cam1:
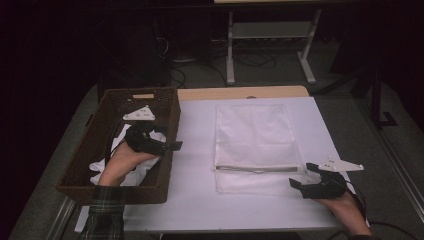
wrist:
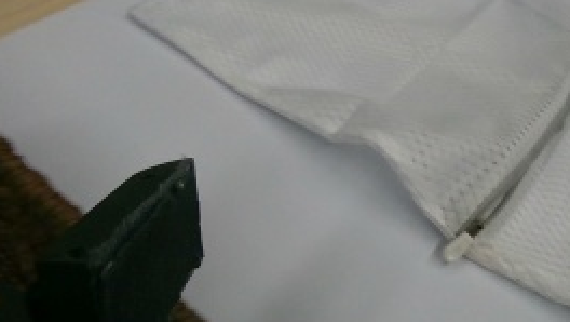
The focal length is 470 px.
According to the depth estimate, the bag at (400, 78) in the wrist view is 34.7 cm from the camera.
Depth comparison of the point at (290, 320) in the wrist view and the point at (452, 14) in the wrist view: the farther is the point at (452, 14) in the wrist view.
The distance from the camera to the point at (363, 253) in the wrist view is 26.5 cm.
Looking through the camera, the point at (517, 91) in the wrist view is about 32.2 cm away.
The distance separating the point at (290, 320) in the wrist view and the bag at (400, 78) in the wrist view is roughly 19.7 cm.
